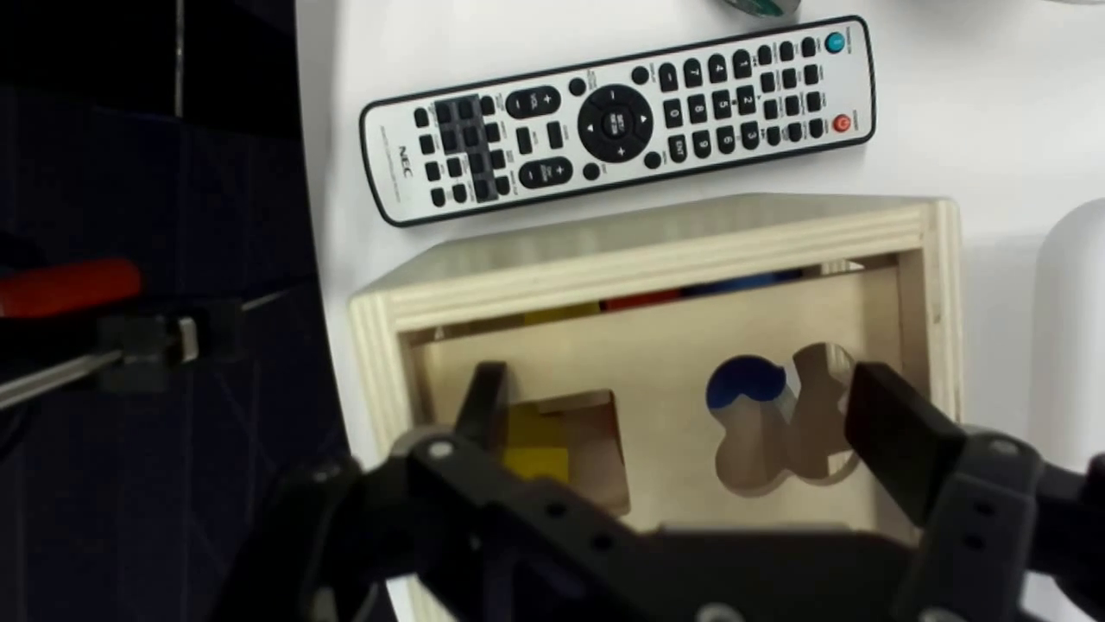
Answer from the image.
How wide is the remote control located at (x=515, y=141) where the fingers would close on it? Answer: around 4.7 centimetres
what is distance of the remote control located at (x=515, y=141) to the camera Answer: around 24.1 centimetres
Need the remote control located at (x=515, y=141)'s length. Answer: around 20.2 centimetres
